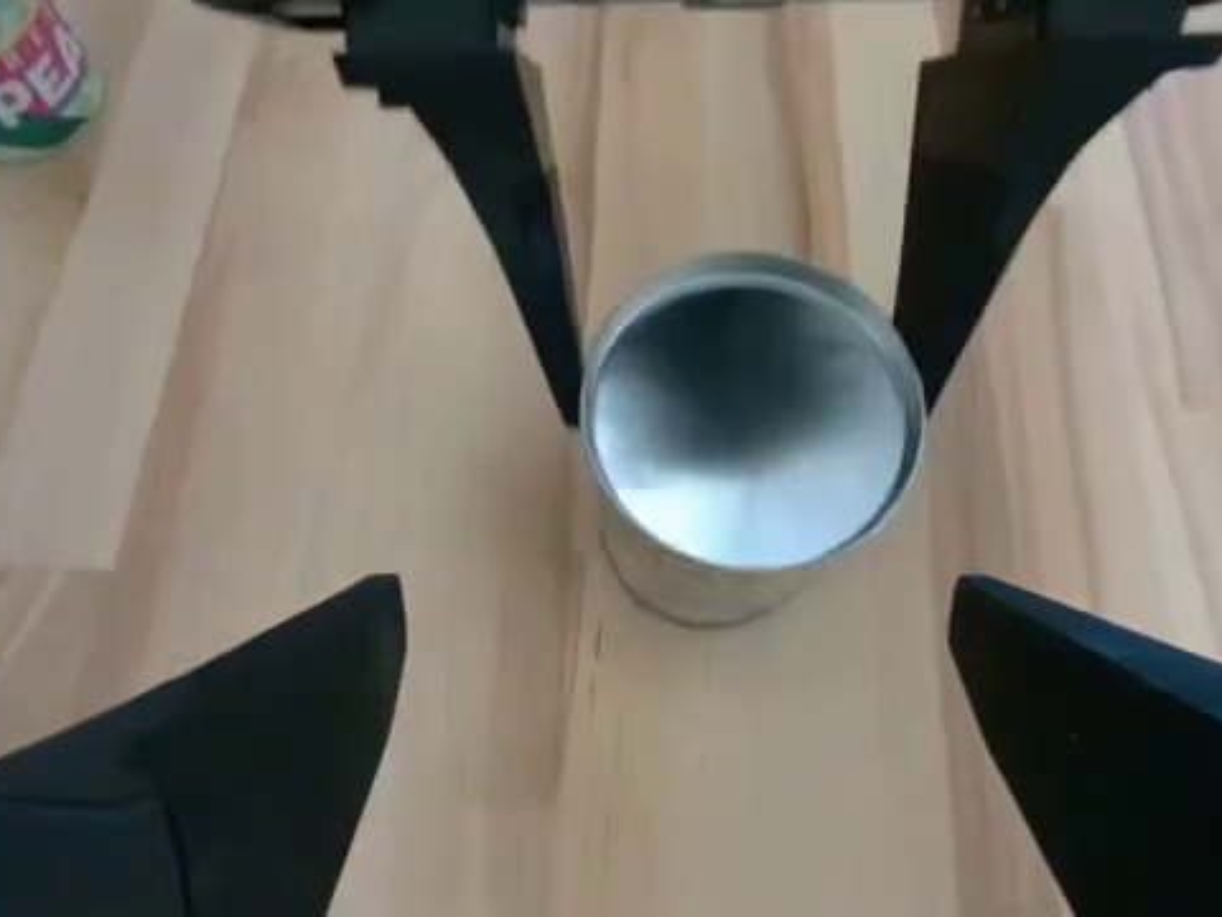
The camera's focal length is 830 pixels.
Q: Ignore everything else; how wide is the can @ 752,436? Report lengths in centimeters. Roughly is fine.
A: Approximately 7 cm
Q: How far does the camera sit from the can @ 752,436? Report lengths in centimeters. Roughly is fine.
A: Approximately 16 cm
